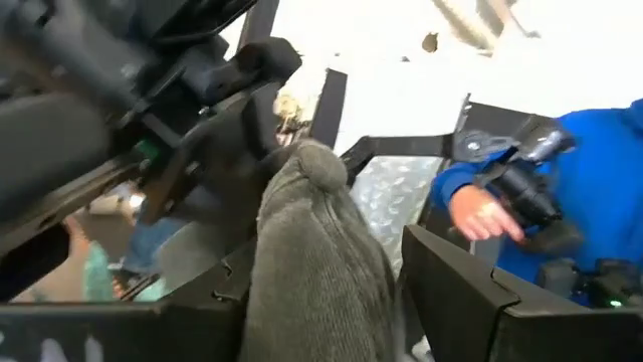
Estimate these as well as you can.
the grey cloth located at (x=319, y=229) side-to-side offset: Left: 1.1 centimetres
